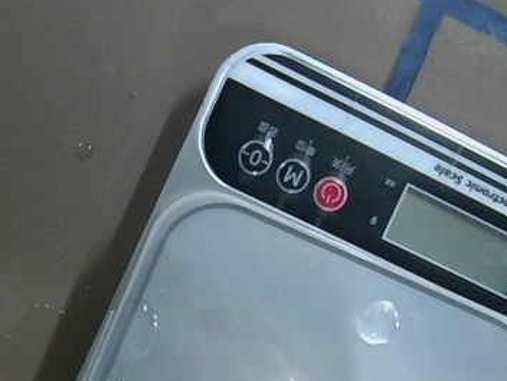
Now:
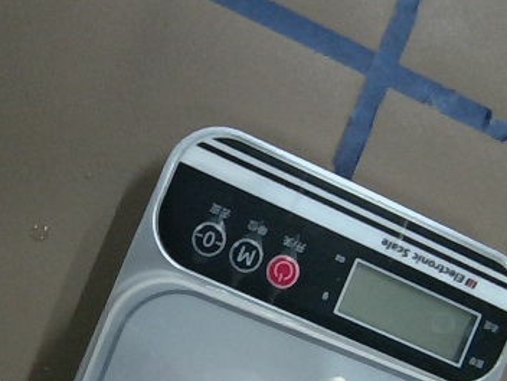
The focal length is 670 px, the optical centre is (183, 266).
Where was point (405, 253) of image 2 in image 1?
[458, 180]
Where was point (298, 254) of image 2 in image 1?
[347, 177]
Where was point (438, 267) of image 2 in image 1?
[492, 196]
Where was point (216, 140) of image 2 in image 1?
[266, 57]
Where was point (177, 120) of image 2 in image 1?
[226, 39]
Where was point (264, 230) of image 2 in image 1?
[312, 150]
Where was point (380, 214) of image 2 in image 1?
[434, 139]
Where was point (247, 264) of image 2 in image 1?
[293, 185]
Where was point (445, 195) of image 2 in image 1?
[501, 128]
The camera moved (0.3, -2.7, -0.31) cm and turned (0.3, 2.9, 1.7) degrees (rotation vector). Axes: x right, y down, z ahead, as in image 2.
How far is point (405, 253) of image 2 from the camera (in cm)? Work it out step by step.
Match in image 1: (458, 180)
Lens distortion: small
Without the rotation = (458, 180) rotated by (-0.3, -2.9, -1.7) degrees = (416, 178)
Disparity in y = 178 − 253 = -75 px
Pixels from centre = 178 − 266 = -88 px
Depth = (focal length × move down − pixels from centre × move ahead) / disparity = (670 × (-2.7) − (-88) × (-0.31)) / (-75) = (-1809 − 27.28) / (-75) = -1836.28 / (-75) = 24.5 cm
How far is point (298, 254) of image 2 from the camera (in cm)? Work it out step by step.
Match in image 1: (347, 177)
Lens distortion: small
Without the rotation = (347, 177) rotated by (-0.3, -2.9, -1.7) degrees = (309, 177)
Disparity in y = 177 − 254 = -77 px
Pixels from centre = 177 − 266 = -89 px
Depth = (focal length × move down − pixels from centre × move ahead) / disparity = (670 × (-2.7) − (-89) × (-0.31)) / (-77) = (-1809 − 27.59) / (-77) = -1836.59 / (-77) = 23.9 cm
